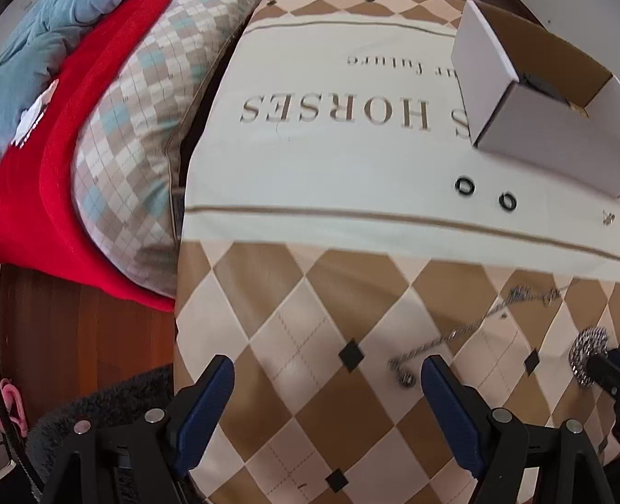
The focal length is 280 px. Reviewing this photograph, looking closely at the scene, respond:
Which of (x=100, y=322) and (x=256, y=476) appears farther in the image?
(x=100, y=322)

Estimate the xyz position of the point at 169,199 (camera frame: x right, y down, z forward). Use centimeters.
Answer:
(-13.6, -5.3, 24.6)

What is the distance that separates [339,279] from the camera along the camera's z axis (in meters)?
0.158

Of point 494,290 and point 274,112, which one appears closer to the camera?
point 494,290

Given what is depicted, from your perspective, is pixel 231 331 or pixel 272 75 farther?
pixel 272 75

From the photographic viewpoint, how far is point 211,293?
16.7 centimetres

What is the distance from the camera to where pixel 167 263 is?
0.279m

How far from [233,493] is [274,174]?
0.722 ft

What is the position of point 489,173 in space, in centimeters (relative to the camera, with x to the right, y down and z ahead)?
(12.4, -5.8, 16.2)

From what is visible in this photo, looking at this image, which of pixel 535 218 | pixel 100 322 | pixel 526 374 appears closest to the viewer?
pixel 526 374

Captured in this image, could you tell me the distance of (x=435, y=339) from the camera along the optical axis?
14.2 centimetres

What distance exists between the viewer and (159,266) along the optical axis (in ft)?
0.913

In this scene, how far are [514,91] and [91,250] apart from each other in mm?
374

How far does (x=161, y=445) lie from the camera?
0.058 m

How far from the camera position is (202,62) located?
273 mm

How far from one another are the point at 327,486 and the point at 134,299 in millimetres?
335

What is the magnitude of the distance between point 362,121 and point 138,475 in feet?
0.714

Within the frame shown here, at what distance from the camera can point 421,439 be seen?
129 mm

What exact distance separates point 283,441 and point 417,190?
176 mm

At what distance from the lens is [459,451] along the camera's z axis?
0.063m

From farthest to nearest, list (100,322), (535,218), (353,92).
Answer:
(100,322) > (353,92) > (535,218)

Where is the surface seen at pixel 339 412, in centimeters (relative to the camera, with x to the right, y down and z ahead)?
(1.6, 9.1, 14.0)

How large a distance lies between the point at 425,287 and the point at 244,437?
14.4cm
